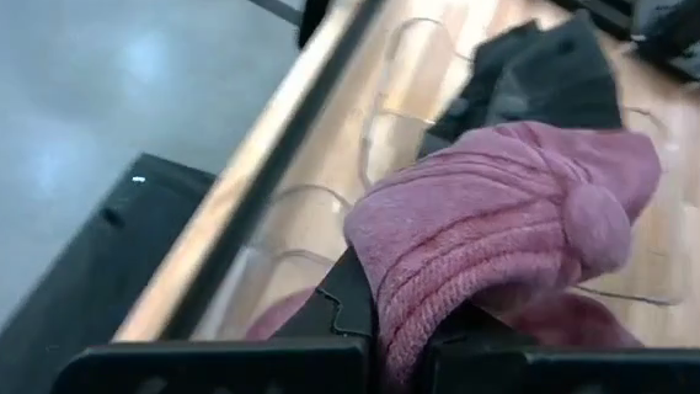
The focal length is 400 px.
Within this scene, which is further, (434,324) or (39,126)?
(39,126)

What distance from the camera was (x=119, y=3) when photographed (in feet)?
4.219

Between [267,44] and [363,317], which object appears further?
[267,44]

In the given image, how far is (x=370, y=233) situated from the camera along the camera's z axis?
0.275 ft

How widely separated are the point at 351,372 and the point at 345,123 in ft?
1.153

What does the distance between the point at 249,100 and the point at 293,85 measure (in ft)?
3.245

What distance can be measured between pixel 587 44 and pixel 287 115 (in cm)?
22.7

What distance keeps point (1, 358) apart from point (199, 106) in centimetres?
86.3

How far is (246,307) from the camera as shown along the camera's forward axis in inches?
11.67

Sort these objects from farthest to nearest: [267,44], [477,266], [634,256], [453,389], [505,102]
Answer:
[267,44], [634,256], [505,102], [477,266], [453,389]

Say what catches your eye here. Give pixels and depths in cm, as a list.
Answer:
- black hat (544, 74): 26.1 cm

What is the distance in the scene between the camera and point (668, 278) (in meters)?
0.412

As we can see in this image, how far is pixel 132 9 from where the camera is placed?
1289 mm

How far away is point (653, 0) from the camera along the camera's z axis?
1.731 feet

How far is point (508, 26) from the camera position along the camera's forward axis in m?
0.487

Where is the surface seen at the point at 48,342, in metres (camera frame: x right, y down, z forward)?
(-0.422, 0.204, 0.549)

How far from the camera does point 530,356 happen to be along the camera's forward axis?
0.116 feet

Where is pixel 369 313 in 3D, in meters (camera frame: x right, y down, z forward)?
(0.003, 0.020, 0.068)
